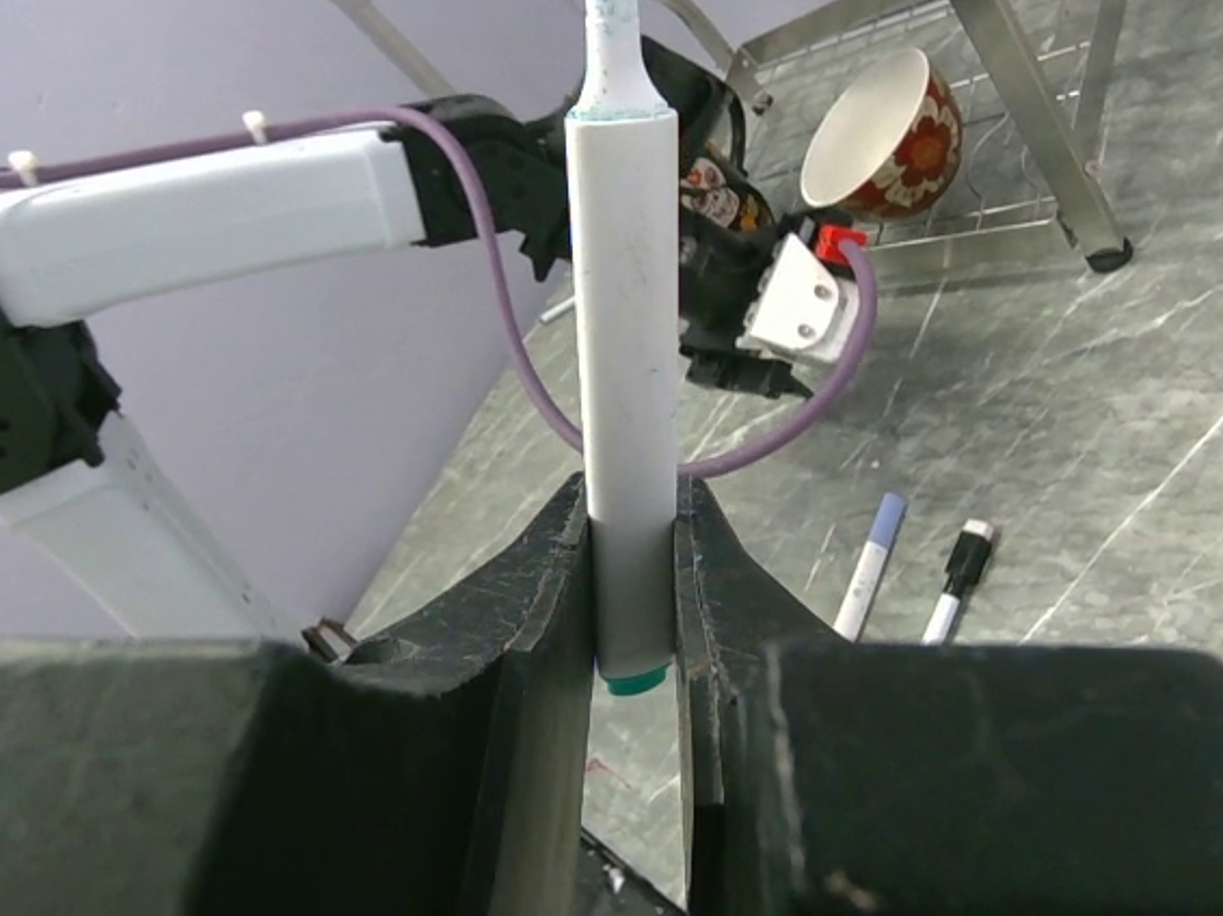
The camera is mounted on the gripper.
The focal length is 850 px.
1. Which direction, as seen by the camera, would carry the teal cap at [638, 683] toward the red-lined mug rather than away from it: right or left?
Right
2. If you ran a tape measure from the lens to each object, which of the red-lined mug or the teal cap at [638, 683] would give the larger reading?
The red-lined mug
3. Scanning the image column by column from right to left, which do you reach first, the red-lined mug or the teal cap at [638, 683]?
The red-lined mug
4. If you read the image row by row starting at the bottom edge, which of the teal cap at [638, 683] or the red-lined mug comes up first?
The teal cap
5. In image coordinates where y increases downward, which object has the bigger y value: the red-lined mug or the teal cap at [638, 683]?
The teal cap
